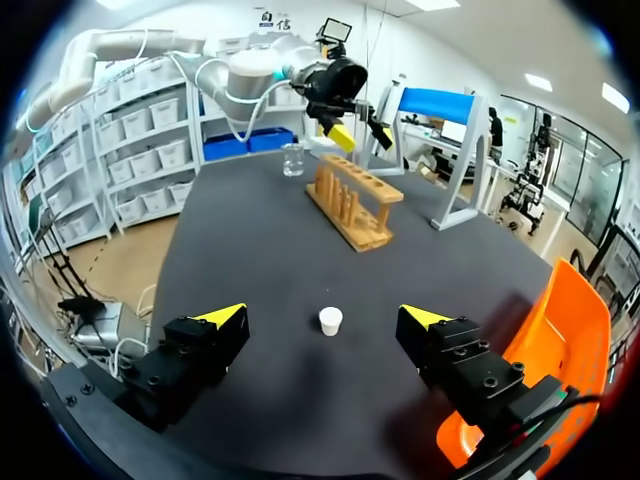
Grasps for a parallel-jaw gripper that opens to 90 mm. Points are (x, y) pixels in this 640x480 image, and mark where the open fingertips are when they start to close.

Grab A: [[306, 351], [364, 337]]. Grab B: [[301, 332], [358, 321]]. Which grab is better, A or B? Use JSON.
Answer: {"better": "B", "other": "slips"}

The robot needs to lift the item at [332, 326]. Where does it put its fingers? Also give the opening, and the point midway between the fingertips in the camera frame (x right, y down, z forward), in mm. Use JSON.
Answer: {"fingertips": [[309, 324], [351, 327]], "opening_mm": 43, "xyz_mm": [6, 94, 199]}

